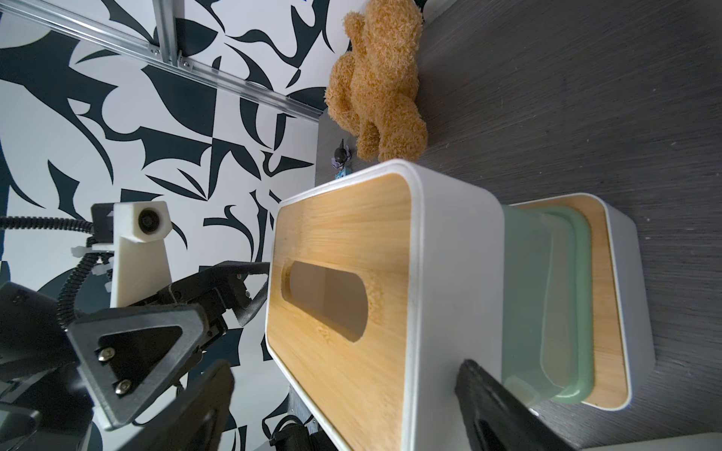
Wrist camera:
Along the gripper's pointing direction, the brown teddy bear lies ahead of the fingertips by 41.0 cm.
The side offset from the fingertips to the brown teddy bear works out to 3.7 cm right.
